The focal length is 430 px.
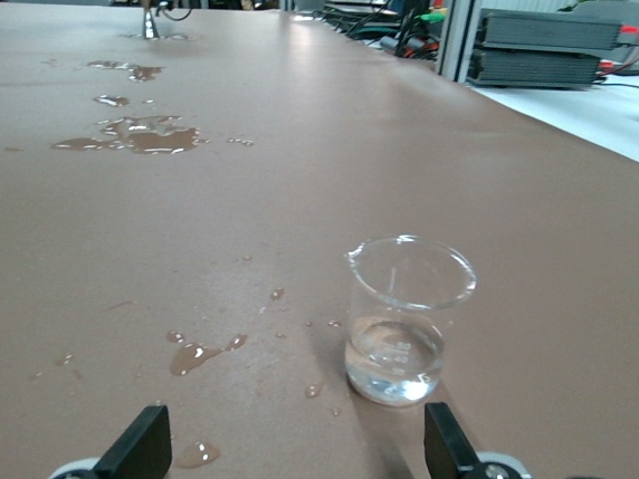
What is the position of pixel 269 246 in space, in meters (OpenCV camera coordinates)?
(-0.033, 0.005, 0.293)

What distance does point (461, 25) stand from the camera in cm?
68.4

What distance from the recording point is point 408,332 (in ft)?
0.57

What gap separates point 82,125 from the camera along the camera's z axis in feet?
1.56

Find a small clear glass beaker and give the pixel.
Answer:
(406, 318)

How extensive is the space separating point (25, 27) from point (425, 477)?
1.25m

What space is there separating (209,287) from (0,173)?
0.24m

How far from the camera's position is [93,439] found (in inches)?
6.67

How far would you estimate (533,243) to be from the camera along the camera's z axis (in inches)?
12.35

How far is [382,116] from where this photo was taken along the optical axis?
563 mm

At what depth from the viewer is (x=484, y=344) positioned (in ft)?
0.74

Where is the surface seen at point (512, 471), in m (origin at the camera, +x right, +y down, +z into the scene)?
(0.046, 0.056, 0.100)

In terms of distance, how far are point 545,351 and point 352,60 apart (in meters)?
0.79

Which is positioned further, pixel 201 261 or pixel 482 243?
pixel 482 243

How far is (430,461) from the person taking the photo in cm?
13.7

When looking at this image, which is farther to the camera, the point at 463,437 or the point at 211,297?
the point at 211,297

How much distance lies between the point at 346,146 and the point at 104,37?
79.5 cm

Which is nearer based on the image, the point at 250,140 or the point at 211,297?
the point at 211,297
